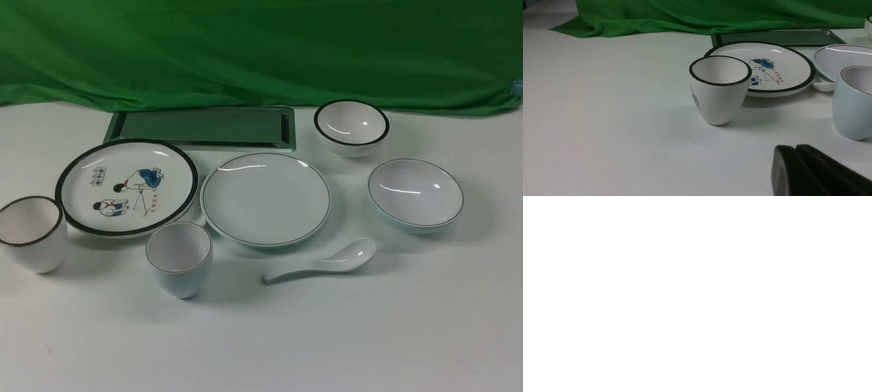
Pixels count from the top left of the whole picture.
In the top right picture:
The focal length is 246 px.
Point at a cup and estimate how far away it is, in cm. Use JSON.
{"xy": [853, 102], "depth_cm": 27.9}
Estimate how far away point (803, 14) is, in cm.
59.7
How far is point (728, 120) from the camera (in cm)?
32.0
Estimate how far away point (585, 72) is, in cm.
44.5
